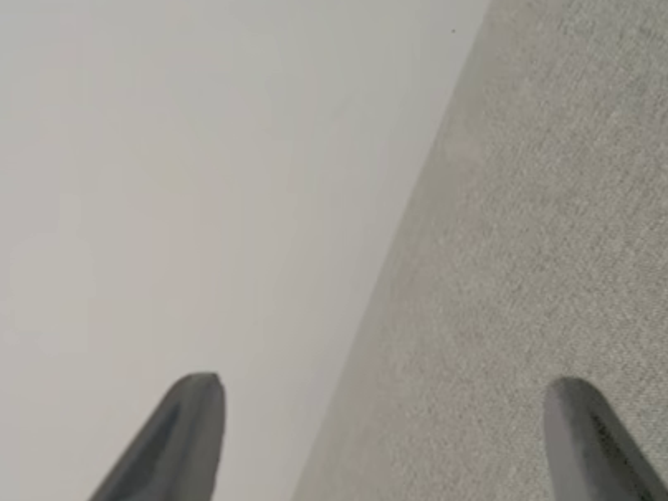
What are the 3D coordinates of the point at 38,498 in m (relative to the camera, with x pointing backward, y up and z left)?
(-0.788, -0.236, 0.280)

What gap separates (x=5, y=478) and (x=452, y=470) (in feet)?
2.008

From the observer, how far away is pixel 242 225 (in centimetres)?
67.9

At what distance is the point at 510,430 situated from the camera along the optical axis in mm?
255

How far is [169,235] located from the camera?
2.231ft

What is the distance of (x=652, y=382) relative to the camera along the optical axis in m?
0.195

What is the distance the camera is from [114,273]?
0.693m

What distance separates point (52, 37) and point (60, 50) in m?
0.011

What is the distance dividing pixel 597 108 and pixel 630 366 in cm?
8.6

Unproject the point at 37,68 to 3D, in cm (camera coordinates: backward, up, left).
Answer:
(-61.7, 13.4, 21.9)

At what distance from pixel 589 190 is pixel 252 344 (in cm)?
52.3

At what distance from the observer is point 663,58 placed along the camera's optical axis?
222 millimetres

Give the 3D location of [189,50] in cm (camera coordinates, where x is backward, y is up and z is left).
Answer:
(-61.3, 14.8, 10.7)

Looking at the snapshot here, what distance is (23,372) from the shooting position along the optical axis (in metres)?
0.729

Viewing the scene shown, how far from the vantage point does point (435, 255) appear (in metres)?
0.361

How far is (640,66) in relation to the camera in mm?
232

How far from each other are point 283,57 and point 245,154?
8.4 cm

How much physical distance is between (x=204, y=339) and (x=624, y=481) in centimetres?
65.7
